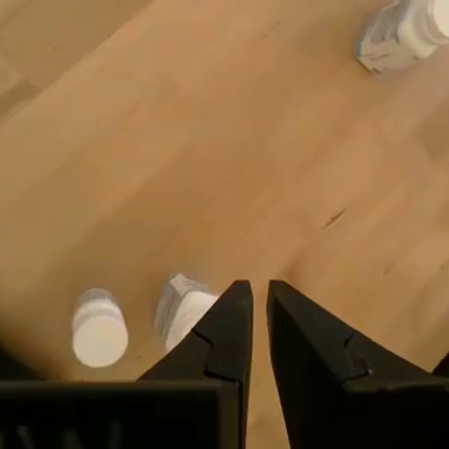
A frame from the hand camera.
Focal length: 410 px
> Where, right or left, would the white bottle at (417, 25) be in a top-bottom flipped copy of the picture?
right
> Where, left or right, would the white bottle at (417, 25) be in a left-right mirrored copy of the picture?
left
